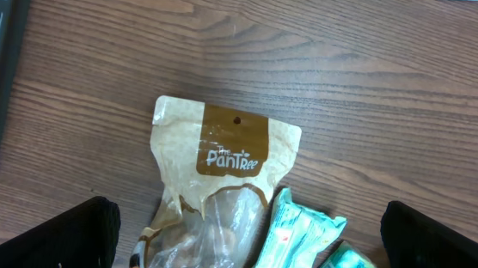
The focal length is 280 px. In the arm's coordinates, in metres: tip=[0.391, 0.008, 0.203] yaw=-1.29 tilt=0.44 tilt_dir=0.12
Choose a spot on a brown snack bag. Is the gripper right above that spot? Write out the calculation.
Brown snack bag: pixel (224, 149)
Spot straight below the gripper: (233, 149)
Error right in the image ≈ -0.009 m
Error up in the image ≈ -0.001 m
Image right, in the arm's axes = (cos(yaw), sin(yaw)) = (cos(-1.29), sin(-1.29)) = (0.277, -0.961)
Image up, in the arm's axes = (-sin(yaw), cos(yaw)) = (0.961, 0.277)
Move = error right × image right + error up × image up = -0.009 × (0.277, -0.961) + (-0.001) × (0.961, 0.277) = (-0.003, 0.008) m
Goal = tip + move = (0.391, 0.008) + (-0.003, 0.008) = (0.388, 0.016) m
Distance to move = √((-0.003)² + 0.008²) = 0.009 m
Lined up (within 0.02 m)? 0.009 < 0.02, so yes
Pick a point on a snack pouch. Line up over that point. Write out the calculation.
Snack pouch: pixel (303, 231)
Spot straight below the gripper: (233, 149)
Error right in the image ≈ 0.070 m
Error up in the image ≈ -0.086 m
Image right, in the arm's axes = (cos(yaw), sin(yaw)) = (cos(-1.29), sin(-1.29)) = (0.277, -0.961)
Image up, in the arm's axes = (-sin(yaw), cos(yaw)) = (0.961, 0.277)
Move = error right × image right + error up × image up = 0.070 × (0.277, -0.961) + (-0.086) × (0.961, 0.277) = (-0.063, -0.091) m
Goal = tip + move = (0.391, 0.008) + (-0.063, -0.091) = (0.328, -0.083) m
Distance to move = √((-0.063)² + (-0.091)²) = 0.111 m
Lined up before moving (within 0.02 m)? 0.111 ≥ 0.02, so no
